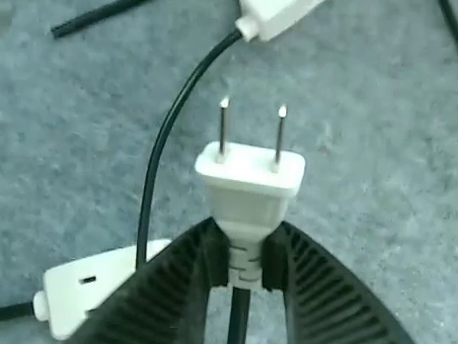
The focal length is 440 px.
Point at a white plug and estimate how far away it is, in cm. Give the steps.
Pixel: (77, 286)
Endpoints: (41, 320), (111, 250)
Apparent span = √((111 − 41)² + (320 − 250)²) = 99 px
Real span ≈ 3.7 cm
Distance = focal length × real span ÷ apparent span = 440 × 3.7 ÷ 99 = 16.4 cm
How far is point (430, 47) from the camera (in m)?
0.218
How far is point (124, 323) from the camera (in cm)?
8.5
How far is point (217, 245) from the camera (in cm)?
11.4
